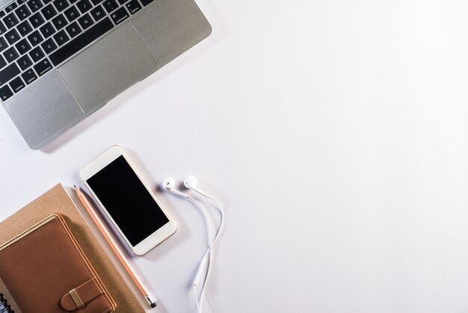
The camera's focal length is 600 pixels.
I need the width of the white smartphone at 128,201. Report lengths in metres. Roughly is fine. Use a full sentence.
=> To grasp the white smartphone at 128,201, the gripper must open about 0.07 metres.
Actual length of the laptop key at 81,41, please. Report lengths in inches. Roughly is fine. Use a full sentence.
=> In the real world, the longest dimension of the laptop key at 81,41 is about 4 inches.
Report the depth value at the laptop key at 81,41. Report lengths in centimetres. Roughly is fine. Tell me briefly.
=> The depth of the laptop key at 81,41 is 77 centimetres.
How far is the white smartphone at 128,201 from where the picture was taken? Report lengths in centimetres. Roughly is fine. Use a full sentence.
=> In camera coordinates, the white smartphone at 128,201 has a depth of 79 centimetres.
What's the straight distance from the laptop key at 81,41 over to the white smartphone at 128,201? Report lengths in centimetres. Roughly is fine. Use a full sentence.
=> The laptop key at 81,41 and the white smartphone at 128,201 sit about 21 centimetres from each other.
